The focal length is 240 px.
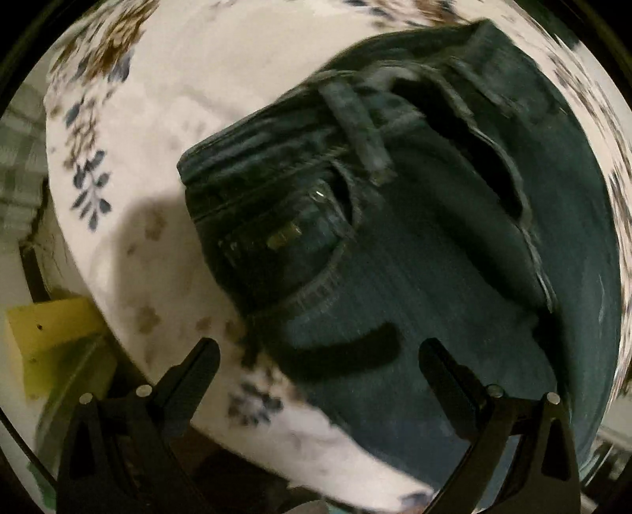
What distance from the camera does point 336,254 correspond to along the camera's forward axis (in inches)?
4.12

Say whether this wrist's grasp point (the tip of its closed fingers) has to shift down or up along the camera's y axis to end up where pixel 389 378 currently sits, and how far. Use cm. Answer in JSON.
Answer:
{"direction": "down", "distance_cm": 2.2}

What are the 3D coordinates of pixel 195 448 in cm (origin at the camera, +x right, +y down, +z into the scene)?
(-8.9, 13.0, 11.9)

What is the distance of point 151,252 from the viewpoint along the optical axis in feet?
0.377

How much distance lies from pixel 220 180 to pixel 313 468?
189mm

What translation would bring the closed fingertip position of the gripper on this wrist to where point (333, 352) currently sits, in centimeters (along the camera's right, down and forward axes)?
(0.8, 0.6, -2.1)

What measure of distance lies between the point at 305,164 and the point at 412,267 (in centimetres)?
6.8

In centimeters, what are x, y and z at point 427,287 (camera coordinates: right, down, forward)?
(5.2, 0.9, 10.7)

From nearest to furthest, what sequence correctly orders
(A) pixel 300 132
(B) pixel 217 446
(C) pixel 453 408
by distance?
(C) pixel 453 408, (A) pixel 300 132, (B) pixel 217 446

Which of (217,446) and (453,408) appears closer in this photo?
(453,408)

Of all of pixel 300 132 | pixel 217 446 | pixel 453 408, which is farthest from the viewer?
pixel 217 446

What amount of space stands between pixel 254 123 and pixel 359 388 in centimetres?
14.2

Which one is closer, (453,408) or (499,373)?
(453,408)

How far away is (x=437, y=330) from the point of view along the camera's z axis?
10.8 cm

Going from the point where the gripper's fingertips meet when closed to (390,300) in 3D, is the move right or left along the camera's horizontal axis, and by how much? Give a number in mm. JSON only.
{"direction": "right", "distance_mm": 33}

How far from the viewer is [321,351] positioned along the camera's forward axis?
0.110m

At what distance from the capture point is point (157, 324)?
0.115 m

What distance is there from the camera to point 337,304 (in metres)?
0.107

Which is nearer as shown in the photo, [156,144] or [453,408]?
[453,408]

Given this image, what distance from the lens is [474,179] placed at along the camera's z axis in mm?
105

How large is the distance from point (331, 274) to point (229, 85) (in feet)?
0.421

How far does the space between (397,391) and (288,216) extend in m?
0.103

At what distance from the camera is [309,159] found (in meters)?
0.099

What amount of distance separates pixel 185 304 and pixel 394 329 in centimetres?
11.0

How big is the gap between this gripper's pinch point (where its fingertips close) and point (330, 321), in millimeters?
25

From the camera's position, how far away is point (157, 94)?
0.349 feet

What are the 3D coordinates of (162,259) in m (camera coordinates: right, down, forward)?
(-0.088, -0.005, 0.116)
